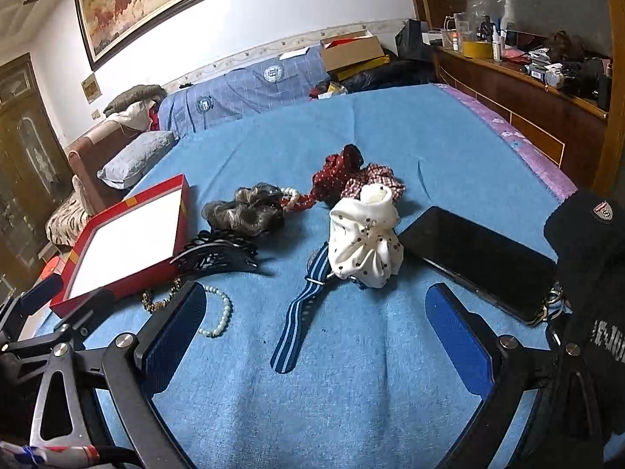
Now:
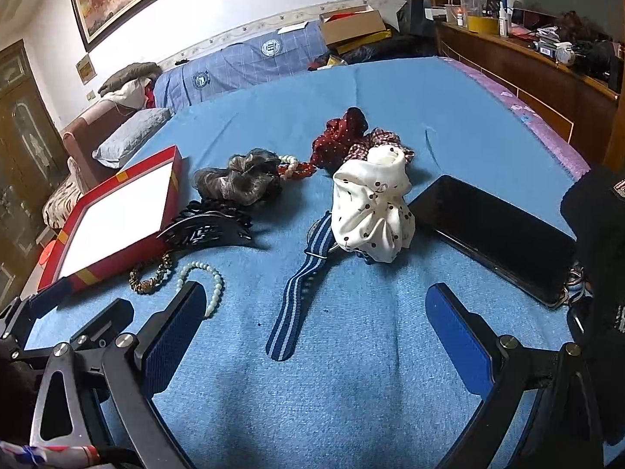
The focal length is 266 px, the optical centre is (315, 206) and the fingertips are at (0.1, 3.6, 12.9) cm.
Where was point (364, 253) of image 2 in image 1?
[357, 280]
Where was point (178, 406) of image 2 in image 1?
[189, 414]
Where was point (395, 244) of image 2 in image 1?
[385, 272]
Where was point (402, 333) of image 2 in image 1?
[390, 349]
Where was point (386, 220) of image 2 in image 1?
[376, 250]
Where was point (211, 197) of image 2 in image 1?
[220, 228]
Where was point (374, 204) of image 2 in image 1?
[366, 237]
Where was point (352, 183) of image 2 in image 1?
[345, 219]
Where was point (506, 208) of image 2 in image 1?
[490, 235]
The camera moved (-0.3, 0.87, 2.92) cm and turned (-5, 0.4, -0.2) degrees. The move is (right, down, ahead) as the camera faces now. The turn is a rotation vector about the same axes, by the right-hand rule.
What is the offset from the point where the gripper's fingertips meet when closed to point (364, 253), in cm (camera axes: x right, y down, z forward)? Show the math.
Match in image 1: (357, 280)
Lens distortion: too large to triangulate
Depth by eye ~ 21.3 cm
Right of the camera ~ 4.0 cm
Down from the camera ~ 3.9 cm
From the fingertips = (right, down, depth) - fingertips = (4.0, 3.9, 21.3) - (0.1, 3.6, 12.9) = (3.9, 0.3, 8.4) cm
Between the fingers? no
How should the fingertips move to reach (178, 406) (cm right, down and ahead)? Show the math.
Match in image 1: (189, 414)
Lens distortion: too large to triangulate
Depth by eye ~ 14.2 cm
Right of the camera ~ -10.8 cm
Down from the camera ~ 15.7 cm
From the fingertips = (right, down, depth) - fingertips = (-10.8, 15.7, 14.2) - (0.1, 3.6, 12.9) = (-10.9, 12.1, 1.3) cm
Between the fingers? no
